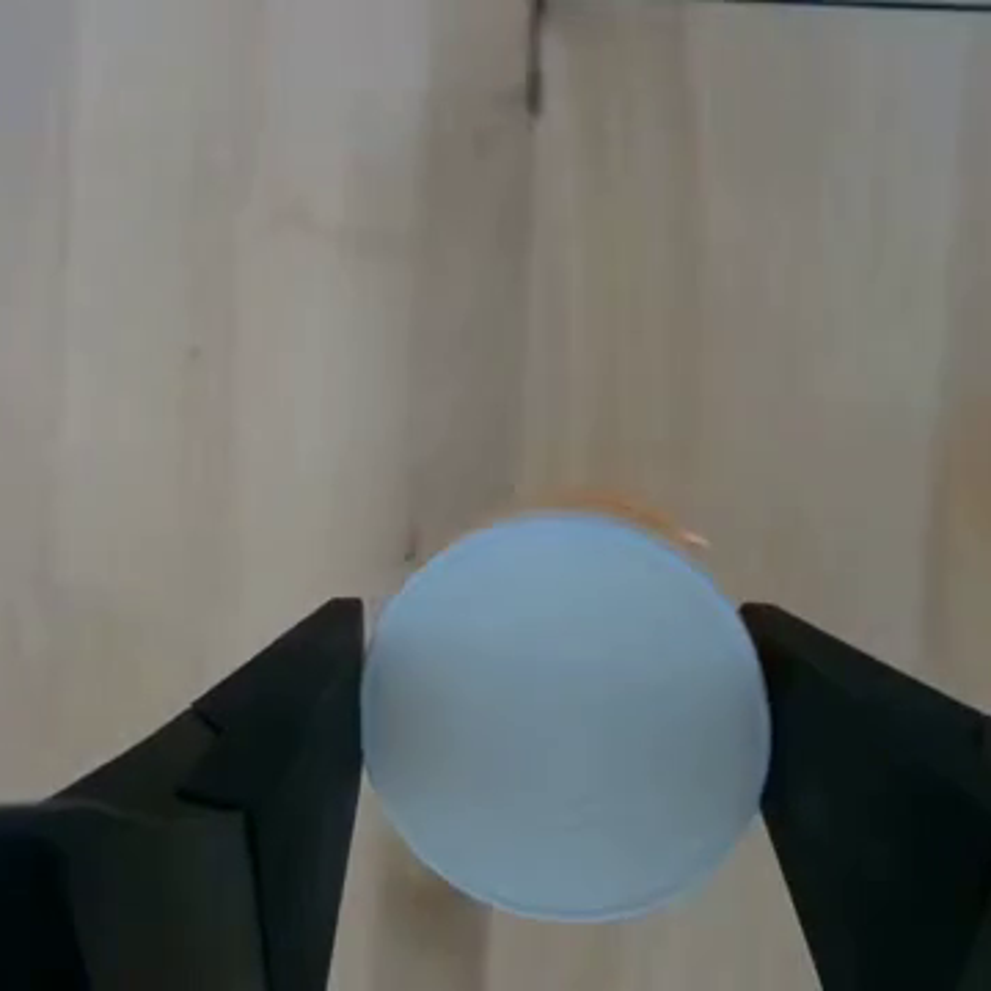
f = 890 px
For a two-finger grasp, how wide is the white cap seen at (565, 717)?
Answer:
42 millimetres
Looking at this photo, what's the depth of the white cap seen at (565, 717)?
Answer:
94 millimetres
